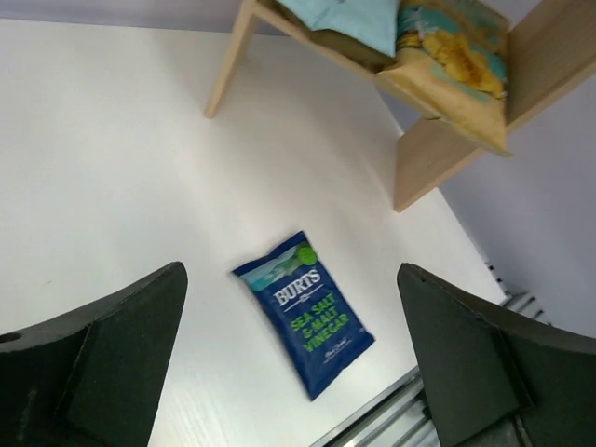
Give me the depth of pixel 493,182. 77.5 cm
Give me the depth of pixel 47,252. 40.8 cm
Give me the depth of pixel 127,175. 49.1 cm
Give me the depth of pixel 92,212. 45.0 cm
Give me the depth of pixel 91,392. 8.0 cm
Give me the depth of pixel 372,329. 55.6 cm
